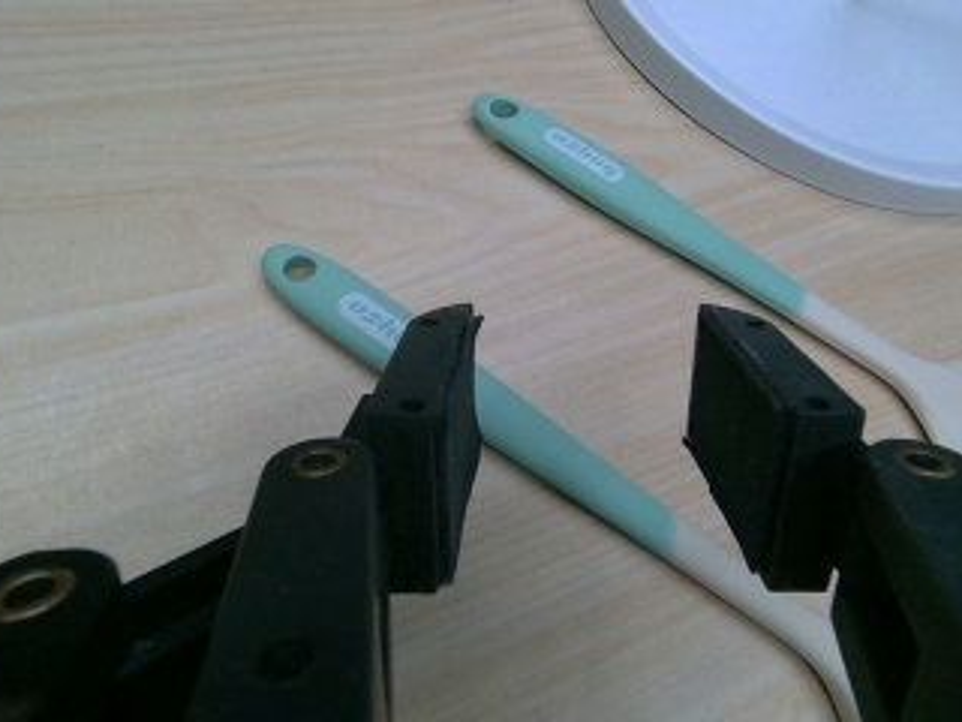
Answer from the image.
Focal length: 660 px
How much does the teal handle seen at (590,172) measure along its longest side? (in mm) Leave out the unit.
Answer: 105
